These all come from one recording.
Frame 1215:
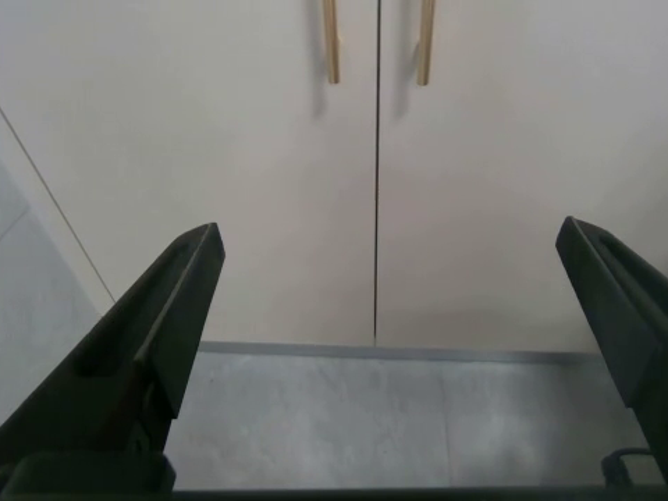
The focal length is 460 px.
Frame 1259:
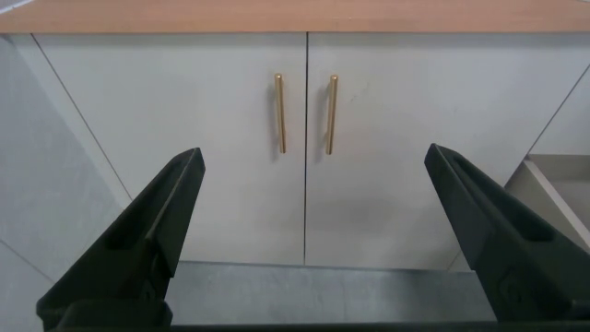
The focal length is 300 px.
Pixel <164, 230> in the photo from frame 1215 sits 54 centimetres from the camera.
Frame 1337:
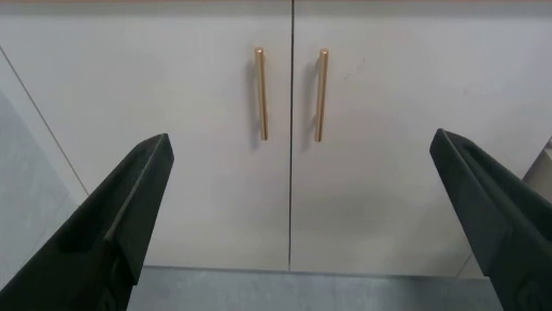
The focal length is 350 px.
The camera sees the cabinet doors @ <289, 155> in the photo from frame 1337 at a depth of 54 centimetres.
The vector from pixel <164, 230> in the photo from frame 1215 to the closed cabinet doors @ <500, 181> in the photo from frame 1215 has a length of 38 centimetres.
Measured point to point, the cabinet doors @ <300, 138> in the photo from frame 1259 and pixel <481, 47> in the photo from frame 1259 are 28 centimetres apart.
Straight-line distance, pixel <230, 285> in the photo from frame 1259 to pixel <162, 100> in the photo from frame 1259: 59 centimetres.
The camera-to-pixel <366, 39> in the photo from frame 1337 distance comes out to 41 centimetres.
